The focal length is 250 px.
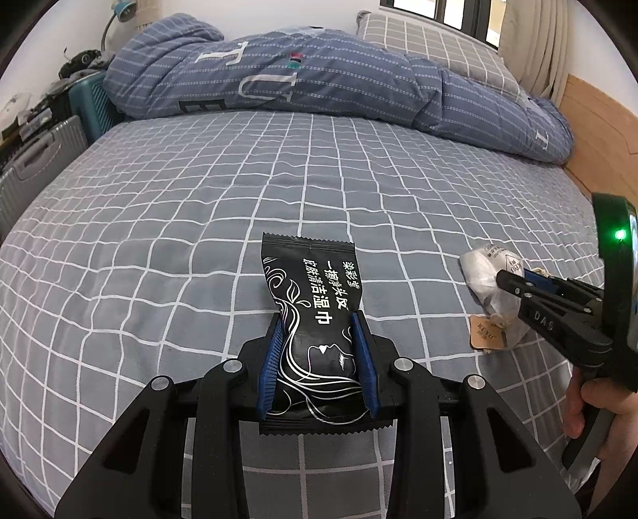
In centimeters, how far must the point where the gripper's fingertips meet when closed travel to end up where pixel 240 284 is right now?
8.8

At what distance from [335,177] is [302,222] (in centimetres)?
12.2

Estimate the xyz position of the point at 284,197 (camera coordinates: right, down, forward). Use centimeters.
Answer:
(-3.8, -7.8, 28.4)

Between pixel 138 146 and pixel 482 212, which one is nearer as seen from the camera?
pixel 482 212

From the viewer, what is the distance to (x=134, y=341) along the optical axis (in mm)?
143

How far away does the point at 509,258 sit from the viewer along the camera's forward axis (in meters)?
0.182

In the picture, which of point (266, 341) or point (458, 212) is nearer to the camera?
point (266, 341)

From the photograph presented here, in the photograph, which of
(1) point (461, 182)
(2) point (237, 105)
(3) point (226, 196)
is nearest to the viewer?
(3) point (226, 196)

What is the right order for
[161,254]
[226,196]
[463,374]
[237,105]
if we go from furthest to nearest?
[237,105] > [226,196] > [161,254] > [463,374]

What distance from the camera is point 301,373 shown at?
3.55 inches

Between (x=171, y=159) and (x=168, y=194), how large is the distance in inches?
5.48

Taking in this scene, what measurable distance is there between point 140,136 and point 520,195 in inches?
37.75

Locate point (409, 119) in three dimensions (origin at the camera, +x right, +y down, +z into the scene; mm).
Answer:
(254, -390, 555)

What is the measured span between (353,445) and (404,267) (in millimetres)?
161

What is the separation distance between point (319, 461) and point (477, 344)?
15.5 cm

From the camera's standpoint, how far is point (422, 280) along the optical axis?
21.2 cm

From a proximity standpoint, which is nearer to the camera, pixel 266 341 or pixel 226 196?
pixel 266 341

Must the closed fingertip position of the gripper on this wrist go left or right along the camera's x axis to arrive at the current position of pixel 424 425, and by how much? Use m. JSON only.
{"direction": "right", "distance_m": 0.028}

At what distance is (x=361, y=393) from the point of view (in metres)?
0.087

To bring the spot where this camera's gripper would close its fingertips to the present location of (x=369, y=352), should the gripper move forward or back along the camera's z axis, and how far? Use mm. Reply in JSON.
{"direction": "back", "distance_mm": 47}

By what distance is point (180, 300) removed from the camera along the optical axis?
0.175 m

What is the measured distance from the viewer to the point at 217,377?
67 millimetres

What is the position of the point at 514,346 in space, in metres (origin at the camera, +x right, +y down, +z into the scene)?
(0.190, 0.080, 0.167)

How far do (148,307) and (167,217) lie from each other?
0.122 m

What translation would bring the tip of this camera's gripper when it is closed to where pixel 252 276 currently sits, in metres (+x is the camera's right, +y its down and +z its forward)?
(-0.053, -0.023, 0.067)

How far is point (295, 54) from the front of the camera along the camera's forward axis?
453mm

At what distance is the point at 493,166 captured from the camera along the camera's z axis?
0.500m
